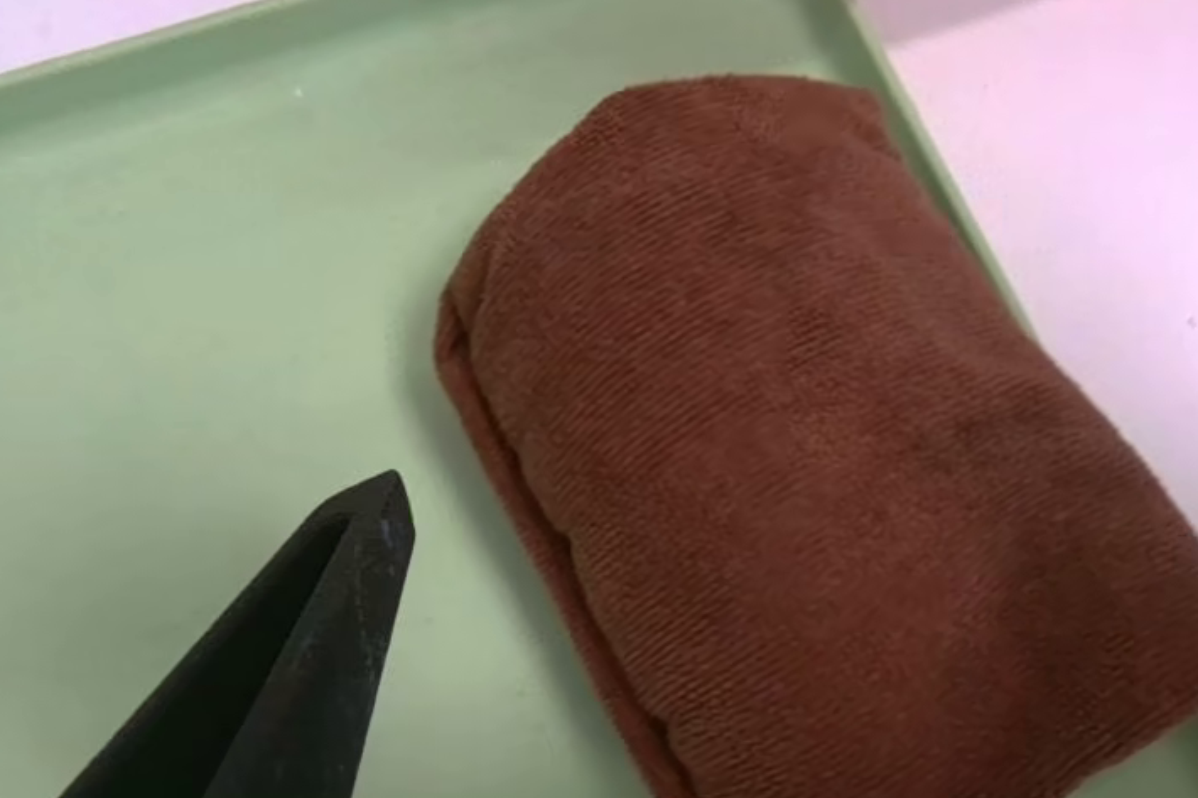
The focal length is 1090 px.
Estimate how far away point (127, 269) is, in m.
0.212
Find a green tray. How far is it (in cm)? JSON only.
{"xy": [46, 297], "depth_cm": 21.0}
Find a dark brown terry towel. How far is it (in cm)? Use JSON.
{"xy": [878, 572], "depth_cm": 14.1}
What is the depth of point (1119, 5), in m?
0.249
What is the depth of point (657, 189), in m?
0.159
